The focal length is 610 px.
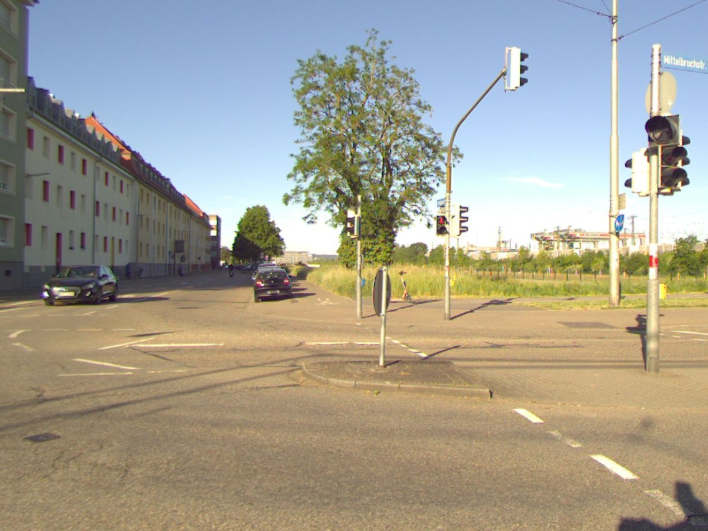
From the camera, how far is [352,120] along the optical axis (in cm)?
3996

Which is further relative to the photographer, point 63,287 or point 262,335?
point 63,287

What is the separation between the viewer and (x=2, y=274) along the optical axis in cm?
3599

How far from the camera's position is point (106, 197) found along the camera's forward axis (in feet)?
191

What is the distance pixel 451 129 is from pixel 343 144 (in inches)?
895

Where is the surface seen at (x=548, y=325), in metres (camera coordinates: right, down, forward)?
(4.98, 1.46, 15.33)

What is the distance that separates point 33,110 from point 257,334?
35.0 meters

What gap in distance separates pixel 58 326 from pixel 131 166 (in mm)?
61082

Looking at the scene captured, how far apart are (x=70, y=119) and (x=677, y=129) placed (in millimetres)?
51757

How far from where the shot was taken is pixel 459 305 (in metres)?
20.5

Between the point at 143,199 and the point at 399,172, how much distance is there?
42357 mm

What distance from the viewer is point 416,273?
3192 cm

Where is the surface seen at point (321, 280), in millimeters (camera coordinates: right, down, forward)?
(-2026, 931, 40580)

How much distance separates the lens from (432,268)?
32922 mm

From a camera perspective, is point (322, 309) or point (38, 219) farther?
point (38, 219)

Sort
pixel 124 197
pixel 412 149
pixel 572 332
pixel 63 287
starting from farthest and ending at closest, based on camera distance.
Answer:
pixel 124 197 > pixel 412 149 > pixel 63 287 > pixel 572 332

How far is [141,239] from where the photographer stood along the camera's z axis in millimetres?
72391

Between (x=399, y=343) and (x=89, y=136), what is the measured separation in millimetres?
54230

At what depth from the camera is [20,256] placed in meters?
38.4

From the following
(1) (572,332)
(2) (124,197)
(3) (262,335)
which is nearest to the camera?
(3) (262,335)

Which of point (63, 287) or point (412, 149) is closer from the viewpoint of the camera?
point (63, 287)

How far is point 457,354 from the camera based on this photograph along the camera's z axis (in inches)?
338

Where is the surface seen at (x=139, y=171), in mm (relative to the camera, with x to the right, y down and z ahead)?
(-23044, -9902, 68620)
